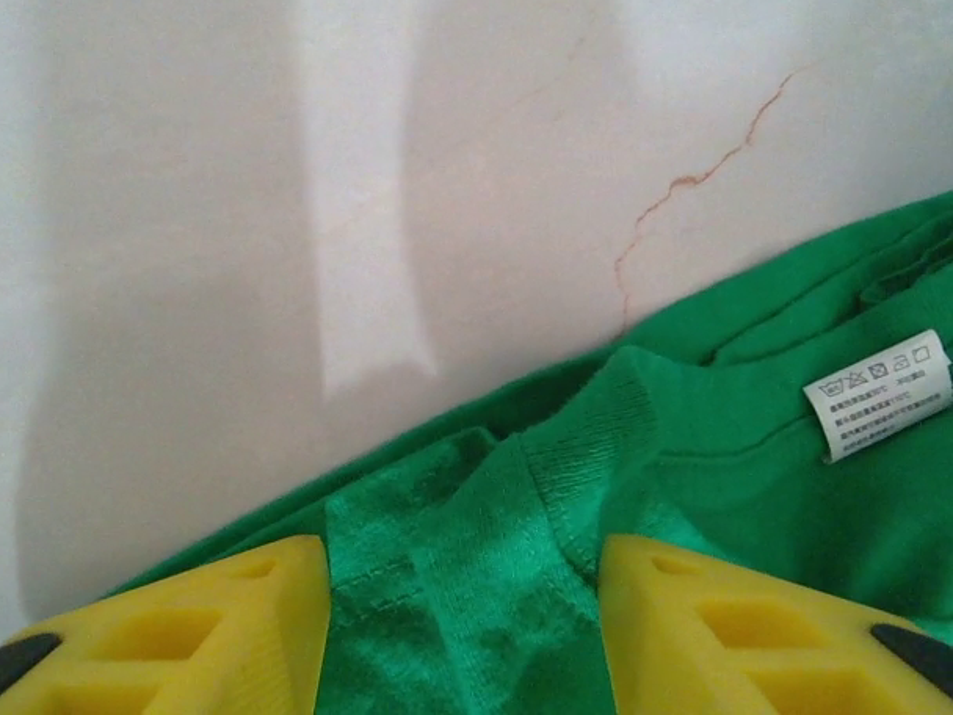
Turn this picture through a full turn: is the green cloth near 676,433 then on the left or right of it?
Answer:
Right.
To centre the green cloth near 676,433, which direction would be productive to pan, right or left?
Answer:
Right.
